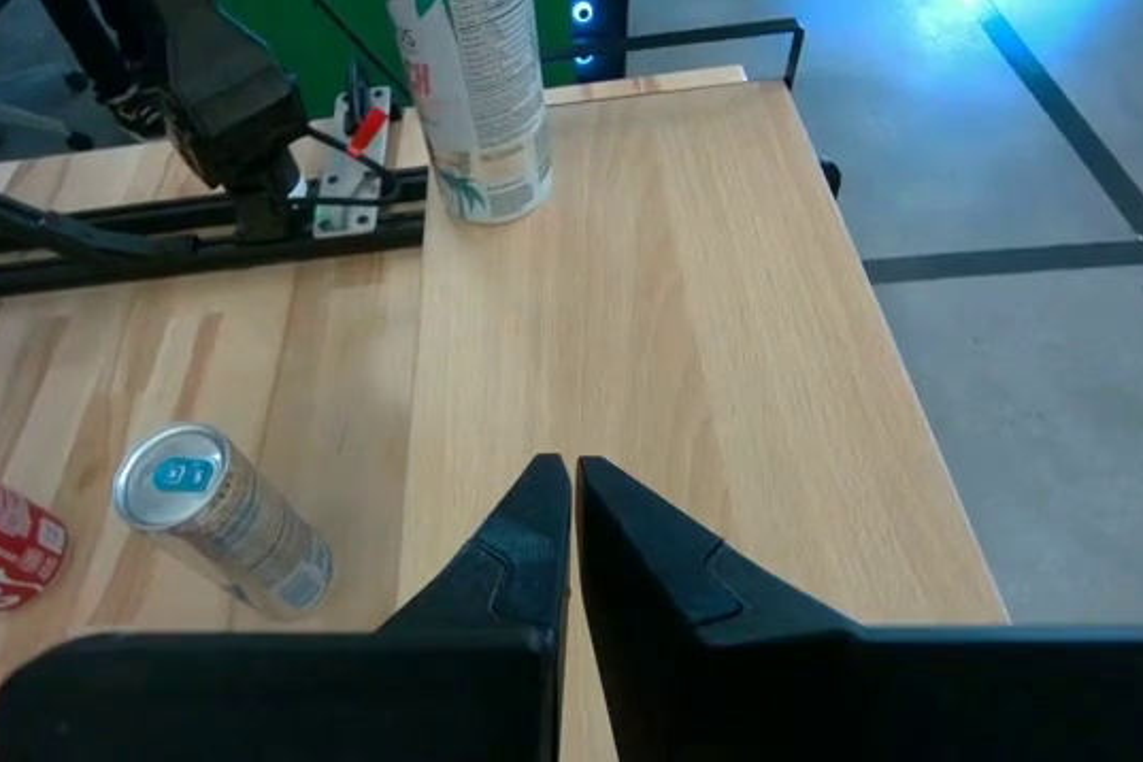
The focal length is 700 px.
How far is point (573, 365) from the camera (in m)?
0.29
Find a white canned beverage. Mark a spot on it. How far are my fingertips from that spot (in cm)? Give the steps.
Where the fingertips would meet: at (585, 491), depth ~ 10.9 cm
White canned beverage: at (467, 35), depth ~ 26.5 cm
Ahead = object depth - fingertip depth = 26.5 - 10.9 = 15.6 cm
Right of the fingertips ~ -3.0 cm
Down from the fingertips ~ -14.8 cm
Straight-line distance = sqrt(ahead**2 + right**2 + down**2) = sqrt(15.6**2 + (-3.0)**2 + (-14.8)**2) = 21.7 cm
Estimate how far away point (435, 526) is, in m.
0.26
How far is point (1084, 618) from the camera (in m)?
1.06
